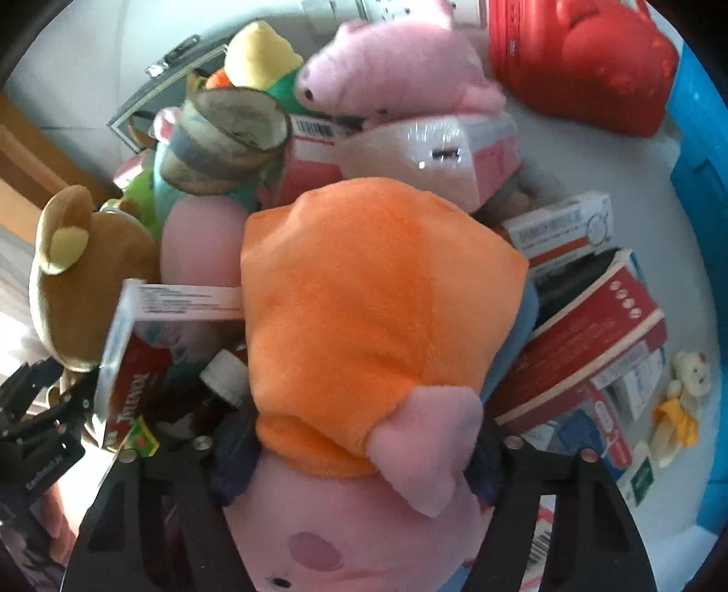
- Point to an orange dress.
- (373, 310)
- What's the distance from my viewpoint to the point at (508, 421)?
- 11.6 cm.
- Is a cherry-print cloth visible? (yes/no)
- No.
